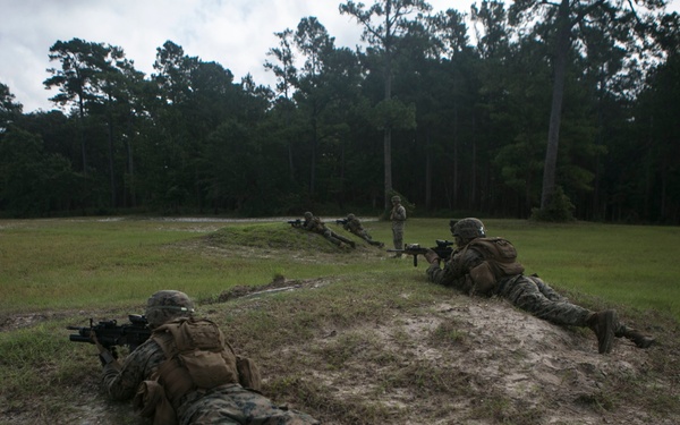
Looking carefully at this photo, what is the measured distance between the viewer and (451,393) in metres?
4.96

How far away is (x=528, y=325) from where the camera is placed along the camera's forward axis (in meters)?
6.62

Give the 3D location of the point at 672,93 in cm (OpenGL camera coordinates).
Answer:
(2665, 953, -4347)

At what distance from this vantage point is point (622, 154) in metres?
48.8

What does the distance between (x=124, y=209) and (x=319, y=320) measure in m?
56.2

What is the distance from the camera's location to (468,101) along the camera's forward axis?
5088 cm

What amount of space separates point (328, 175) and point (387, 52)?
62.2ft

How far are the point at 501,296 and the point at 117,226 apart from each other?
1150 inches

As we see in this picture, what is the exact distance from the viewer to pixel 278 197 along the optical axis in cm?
5338

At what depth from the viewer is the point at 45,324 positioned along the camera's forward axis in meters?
6.67

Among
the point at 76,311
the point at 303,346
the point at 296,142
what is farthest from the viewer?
the point at 296,142

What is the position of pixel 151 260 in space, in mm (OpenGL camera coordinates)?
(-5657, -1427, -16266)

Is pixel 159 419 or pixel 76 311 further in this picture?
pixel 76 311

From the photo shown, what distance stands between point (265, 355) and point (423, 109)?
48.6m

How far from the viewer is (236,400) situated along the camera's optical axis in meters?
3.83

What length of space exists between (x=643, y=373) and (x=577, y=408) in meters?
1.58

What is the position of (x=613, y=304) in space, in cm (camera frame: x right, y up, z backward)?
(456, -153, -904)

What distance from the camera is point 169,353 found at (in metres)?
4.09

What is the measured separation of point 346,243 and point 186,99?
44.6 m

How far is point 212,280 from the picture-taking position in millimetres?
12750

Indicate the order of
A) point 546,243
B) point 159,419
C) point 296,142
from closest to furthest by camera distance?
point 159,419 → point 546,243 → point 296,142

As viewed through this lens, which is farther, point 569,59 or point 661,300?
point 569,59
